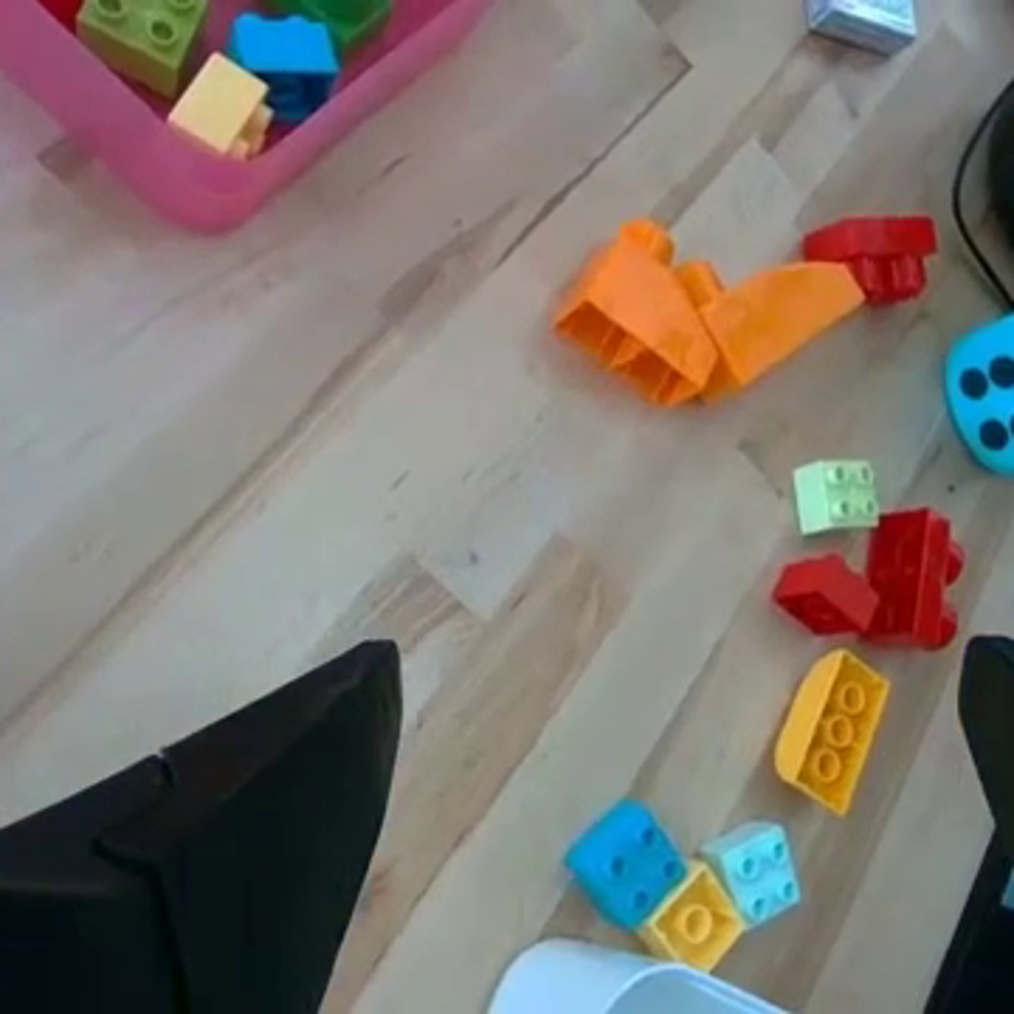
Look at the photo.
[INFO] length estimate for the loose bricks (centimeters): 6.5
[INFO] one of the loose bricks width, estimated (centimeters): 4.0
